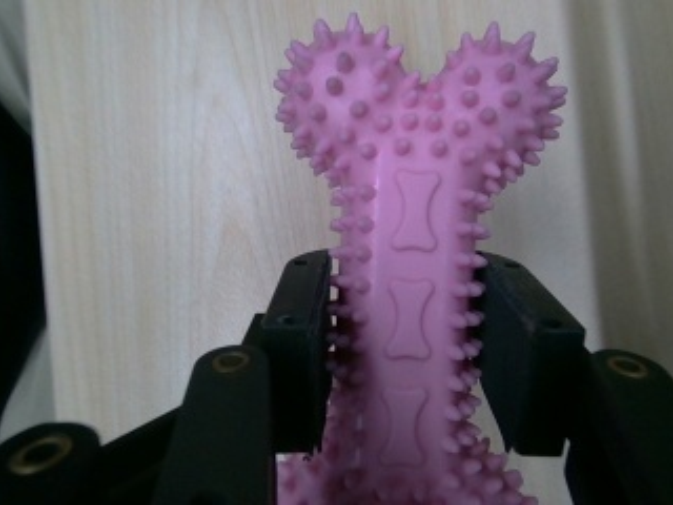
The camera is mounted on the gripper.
Let me check the distance from the surface at [465, 85] to the pink spiky bone at [413, 240]. In cm, please. Digits only.
2.7
Estimate the true distance between the surface at [533, 137] and the surface at [354, 137]. In cm, please. Digits only.
3.0
How far back from the lens is the surface at [179, 251]? In cm, please. Digits only.
15.9
Who is nearer to the camera, the surface at [34, 291] or the surface at [324, 87]?
surface at [324, 87]
Quick check: how far is the surface at [179, 251] from the surface at [276, 55]? In cm, please. Digits only.
7.5
For the surface at [276, 55] and the surface at [465, 85], whose distance to the camera is larger?
surface at [276, 55]
What's the range from the camera to the pink spiky bone at [413, 240]? In cm, please. Digits only.
7.3
How far is the surface at [34, 291] located from the surface at [324, 87]? In cm, please. Digits only.
25.2
